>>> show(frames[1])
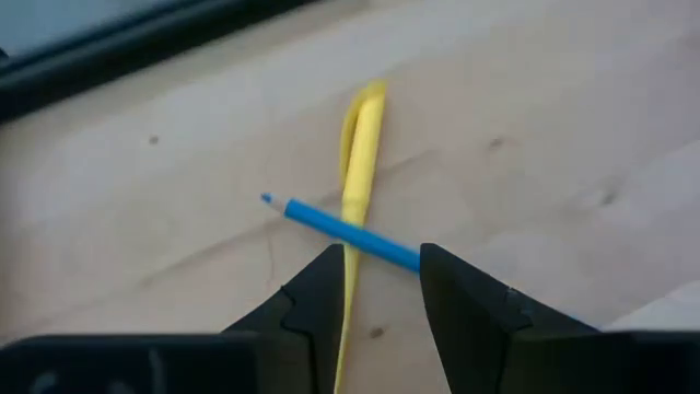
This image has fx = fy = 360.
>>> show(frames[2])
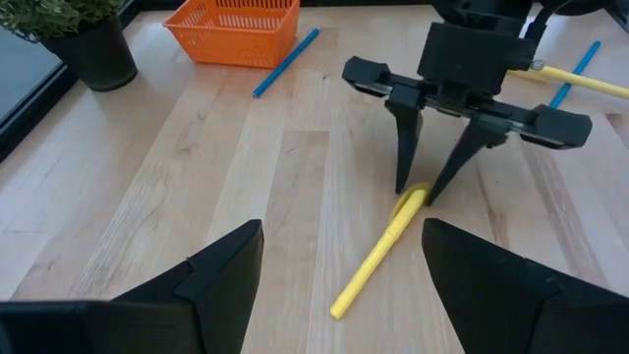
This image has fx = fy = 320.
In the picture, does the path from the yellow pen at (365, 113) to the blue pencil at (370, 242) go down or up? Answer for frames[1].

down

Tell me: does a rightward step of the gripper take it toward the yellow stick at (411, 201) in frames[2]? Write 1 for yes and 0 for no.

1

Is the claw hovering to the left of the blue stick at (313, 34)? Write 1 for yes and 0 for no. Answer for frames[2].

0

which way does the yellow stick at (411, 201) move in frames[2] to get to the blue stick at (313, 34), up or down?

up

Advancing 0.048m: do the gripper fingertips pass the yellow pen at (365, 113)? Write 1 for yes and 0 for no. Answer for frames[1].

0

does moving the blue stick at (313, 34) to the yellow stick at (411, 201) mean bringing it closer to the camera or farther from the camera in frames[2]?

closer

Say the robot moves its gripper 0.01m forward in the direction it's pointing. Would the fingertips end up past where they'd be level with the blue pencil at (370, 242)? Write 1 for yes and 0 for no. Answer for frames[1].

0

